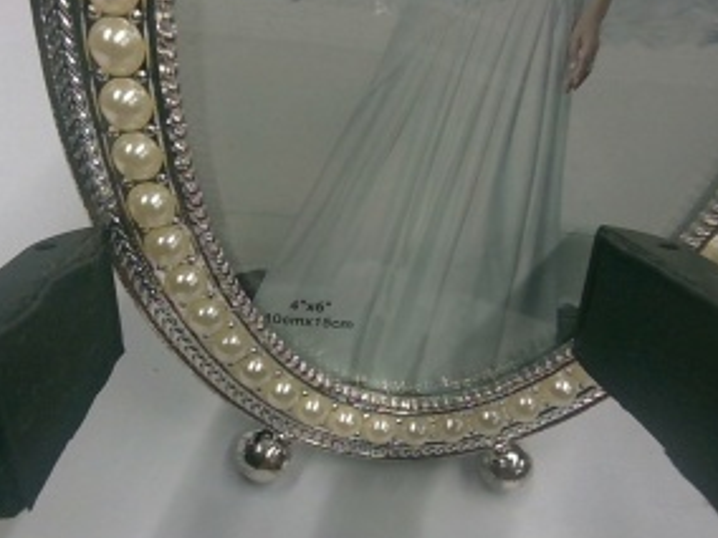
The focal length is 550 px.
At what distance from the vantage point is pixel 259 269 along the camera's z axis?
0.295 feet

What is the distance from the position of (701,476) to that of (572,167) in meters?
0.049

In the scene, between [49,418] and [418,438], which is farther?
[418,438]

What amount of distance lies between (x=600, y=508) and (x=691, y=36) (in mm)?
109

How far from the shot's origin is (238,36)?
77 millimetres

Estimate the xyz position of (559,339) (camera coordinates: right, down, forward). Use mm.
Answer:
(37, 13, 106)

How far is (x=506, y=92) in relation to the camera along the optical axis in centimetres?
8.7

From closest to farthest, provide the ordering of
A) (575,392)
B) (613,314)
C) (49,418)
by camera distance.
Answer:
(49,418), (613,314), (575,392)

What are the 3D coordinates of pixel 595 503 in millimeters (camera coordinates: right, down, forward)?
(59, 59, 141)

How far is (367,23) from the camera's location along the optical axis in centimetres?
7.9

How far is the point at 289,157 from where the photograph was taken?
0.085 metres

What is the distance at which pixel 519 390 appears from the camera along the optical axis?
11.0 cm

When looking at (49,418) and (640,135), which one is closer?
(49,418)

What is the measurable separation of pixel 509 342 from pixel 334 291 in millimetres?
36

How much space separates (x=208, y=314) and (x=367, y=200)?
0.032 m

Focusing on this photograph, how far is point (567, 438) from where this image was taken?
0.493 ft

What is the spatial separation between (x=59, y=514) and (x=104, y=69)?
0.094m

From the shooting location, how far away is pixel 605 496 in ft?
0.467

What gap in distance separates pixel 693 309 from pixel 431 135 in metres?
0.044

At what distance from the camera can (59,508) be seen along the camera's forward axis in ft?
0.367

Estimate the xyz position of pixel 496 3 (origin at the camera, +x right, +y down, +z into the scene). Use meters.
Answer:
(0.019, -0.038, 0.081)

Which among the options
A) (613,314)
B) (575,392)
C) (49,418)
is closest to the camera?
(49,418)

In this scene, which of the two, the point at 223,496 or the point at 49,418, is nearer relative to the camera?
the point at 49,418
